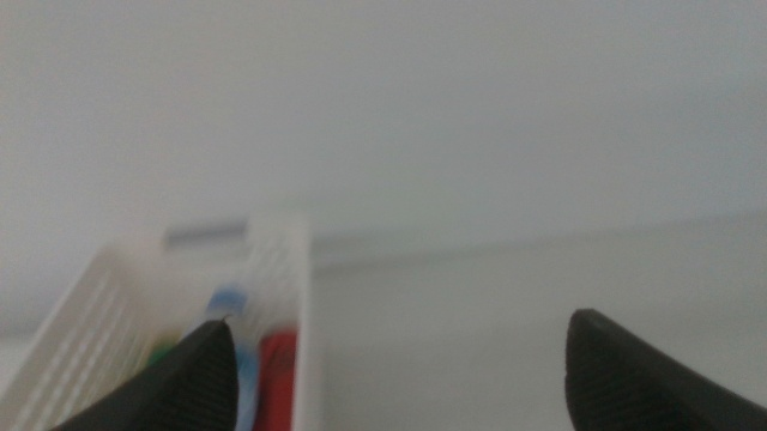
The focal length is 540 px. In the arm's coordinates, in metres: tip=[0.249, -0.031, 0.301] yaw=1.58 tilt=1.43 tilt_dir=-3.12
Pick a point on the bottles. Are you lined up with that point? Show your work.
Bottles: pixel (246, 352)
Where the gripper would land if lowered straight down: below the image
Error right in the image ≈ -0.142 m
Error up in the image ≈ 0.258 m
Image right, in the arm's axes = (cos(yaw), sin(yaw)) = (cos(1.58), sin(1.58)) = (-0.009, 1.000)
Image up, in the arm's axes = (-sin(yaw), cos(yaw)) = (-1.000, -0.009)
Move = error right × image right + error up × image up = -0.142 × (-0.009, 1.000) + 0.258 × (-1.000, -0.009) = (-0.257, -0.144) m
Goal = tip + move = (0.249, -0.031) + (-0.257, -0.144) = (-0.008, -0.175) m
Distance to move = √((-0.257)² + (-0.144)²) = 0.295 m
Lined up (within 0.02 m)? 0.295 ≥ 0.02, so no
